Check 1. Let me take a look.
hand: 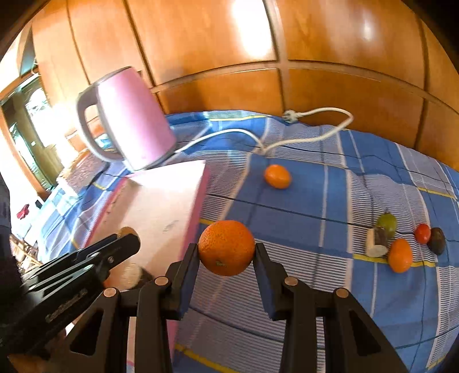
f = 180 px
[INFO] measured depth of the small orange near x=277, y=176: 9.5 inches
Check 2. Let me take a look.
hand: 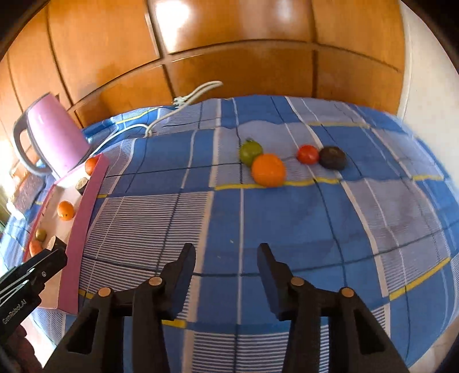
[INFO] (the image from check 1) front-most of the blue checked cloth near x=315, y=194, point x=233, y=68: The blue checked cloth near x=315, y=194
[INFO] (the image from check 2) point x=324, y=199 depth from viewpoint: 7.0 inches
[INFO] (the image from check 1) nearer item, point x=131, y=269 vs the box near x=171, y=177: Point x=131, y=269
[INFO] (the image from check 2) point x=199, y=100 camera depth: 16.2 inches
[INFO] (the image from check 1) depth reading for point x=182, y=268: 3.4 inches
